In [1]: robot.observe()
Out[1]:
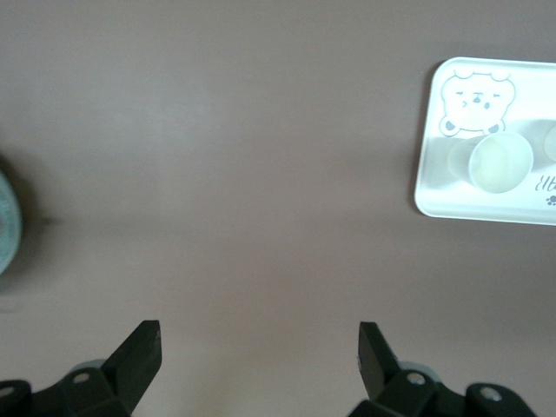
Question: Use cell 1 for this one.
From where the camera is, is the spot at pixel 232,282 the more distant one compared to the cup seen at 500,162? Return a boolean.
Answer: True

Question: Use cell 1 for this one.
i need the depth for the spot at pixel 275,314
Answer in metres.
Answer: I'd say 0.551 m.

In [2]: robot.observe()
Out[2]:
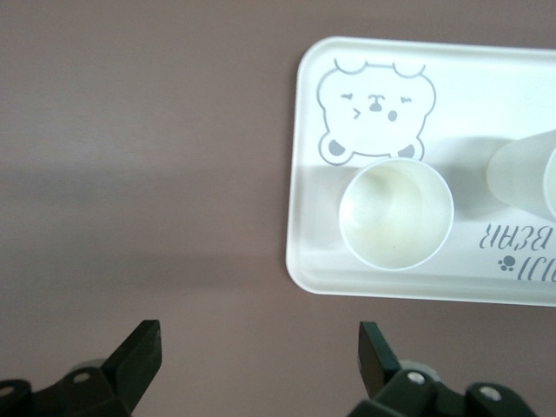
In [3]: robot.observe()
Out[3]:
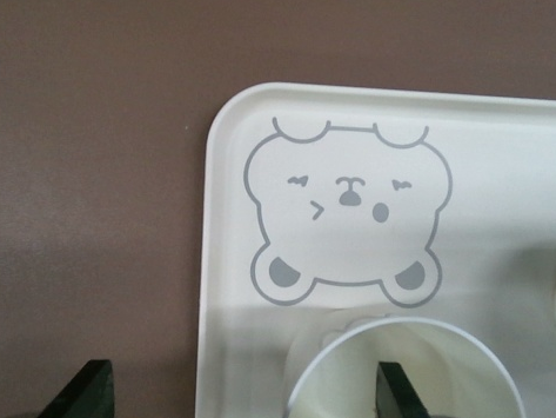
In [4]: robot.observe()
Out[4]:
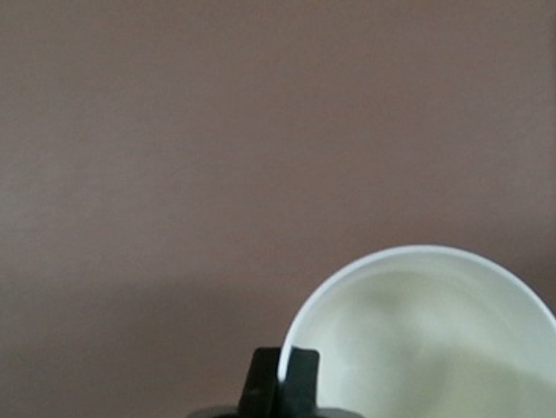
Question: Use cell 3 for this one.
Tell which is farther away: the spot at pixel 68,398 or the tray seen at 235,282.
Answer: The tray seen at 235,282 is further away.

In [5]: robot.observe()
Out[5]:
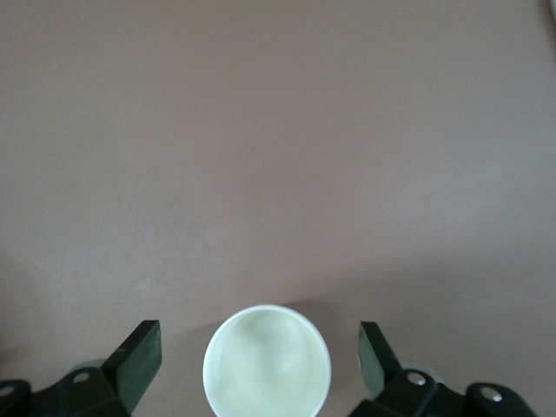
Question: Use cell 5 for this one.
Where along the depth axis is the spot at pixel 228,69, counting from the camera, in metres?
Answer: Depth: 0.331 m.

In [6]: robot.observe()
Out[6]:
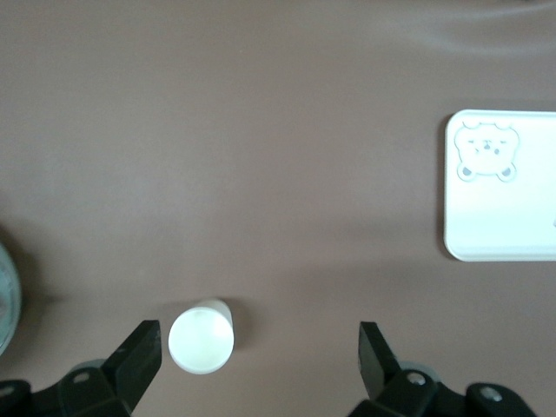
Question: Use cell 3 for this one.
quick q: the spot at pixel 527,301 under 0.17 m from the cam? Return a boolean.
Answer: False

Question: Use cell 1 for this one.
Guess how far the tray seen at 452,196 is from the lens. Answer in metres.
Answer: 0.497 m from the camera.

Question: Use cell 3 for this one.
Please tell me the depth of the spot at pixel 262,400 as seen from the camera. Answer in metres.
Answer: Around 0.213 m.

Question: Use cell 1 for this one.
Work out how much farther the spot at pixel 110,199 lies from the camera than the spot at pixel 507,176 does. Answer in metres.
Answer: Looks like 0.097 m.

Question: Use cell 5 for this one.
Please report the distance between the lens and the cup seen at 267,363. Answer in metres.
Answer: About 0.279 m from the camera.

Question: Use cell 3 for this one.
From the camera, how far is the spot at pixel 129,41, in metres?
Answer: Its depth is about 0.224 m.

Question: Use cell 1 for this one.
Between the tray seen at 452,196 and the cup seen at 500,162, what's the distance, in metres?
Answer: approx 0.087 m

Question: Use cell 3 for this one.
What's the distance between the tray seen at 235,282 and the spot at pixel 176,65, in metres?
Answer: roughly 0.110 m

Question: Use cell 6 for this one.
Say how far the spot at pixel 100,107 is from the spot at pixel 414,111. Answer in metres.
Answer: I'd say 0.452 m.

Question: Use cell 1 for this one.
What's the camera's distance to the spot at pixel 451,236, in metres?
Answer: About 0.514 m from the camera.

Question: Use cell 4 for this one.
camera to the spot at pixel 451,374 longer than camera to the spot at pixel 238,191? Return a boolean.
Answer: False

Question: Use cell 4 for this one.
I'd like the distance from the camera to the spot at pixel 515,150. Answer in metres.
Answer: 0.348 m or so.

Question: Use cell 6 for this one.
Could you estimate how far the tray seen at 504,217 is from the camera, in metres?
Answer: Approximately 0.503 m.

